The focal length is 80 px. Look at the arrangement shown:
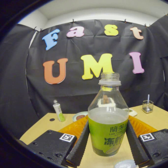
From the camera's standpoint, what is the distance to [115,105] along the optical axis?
9.2 centimetres

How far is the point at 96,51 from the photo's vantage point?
0.773m

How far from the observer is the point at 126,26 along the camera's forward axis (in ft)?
2.358

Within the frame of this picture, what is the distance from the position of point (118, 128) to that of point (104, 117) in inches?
1.11

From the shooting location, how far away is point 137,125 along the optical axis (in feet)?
0.254

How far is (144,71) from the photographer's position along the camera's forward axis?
2.314 feet

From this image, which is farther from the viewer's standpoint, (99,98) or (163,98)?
(163,98)

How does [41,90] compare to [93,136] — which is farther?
[41,90]

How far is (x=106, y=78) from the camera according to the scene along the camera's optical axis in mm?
102

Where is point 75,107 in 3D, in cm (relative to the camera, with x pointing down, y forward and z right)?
(27.2, 79.0, -9.8)

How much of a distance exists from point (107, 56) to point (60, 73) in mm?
526

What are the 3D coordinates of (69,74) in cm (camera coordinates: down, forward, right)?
(-11.2, 79.7, -15.5)

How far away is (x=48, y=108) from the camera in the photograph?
32.18 inches

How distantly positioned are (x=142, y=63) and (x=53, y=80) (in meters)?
1.028

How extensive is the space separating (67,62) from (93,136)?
807 millimetres

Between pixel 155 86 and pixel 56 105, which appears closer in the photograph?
pixel 56 105

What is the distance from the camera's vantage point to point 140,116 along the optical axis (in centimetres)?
44.1
